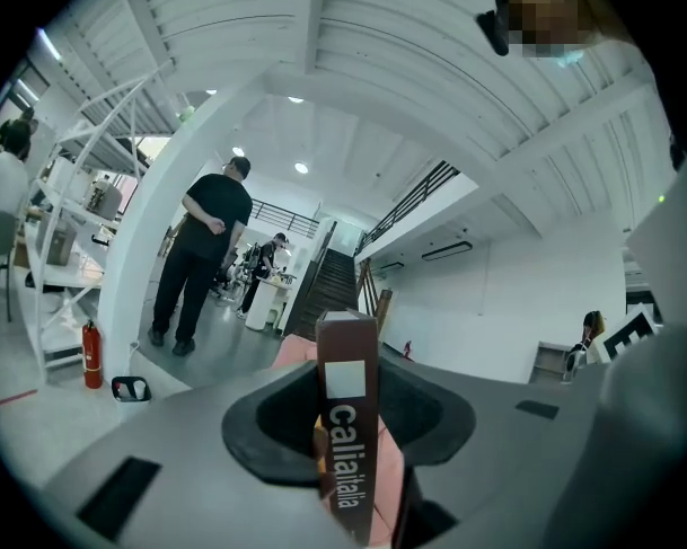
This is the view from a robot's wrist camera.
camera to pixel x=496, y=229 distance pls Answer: Approx. 213 centimetres
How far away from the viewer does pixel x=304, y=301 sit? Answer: Approx. 264 centimetres
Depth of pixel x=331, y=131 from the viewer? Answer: Approx. 385 centimetres
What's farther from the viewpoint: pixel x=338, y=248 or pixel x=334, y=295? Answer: Pixel x=338, y=248
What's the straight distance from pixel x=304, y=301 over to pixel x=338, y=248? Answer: Approx. 421 centimetres
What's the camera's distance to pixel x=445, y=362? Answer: Approx. 254 centimetres
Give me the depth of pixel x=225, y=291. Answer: Approx. 352 centimetres
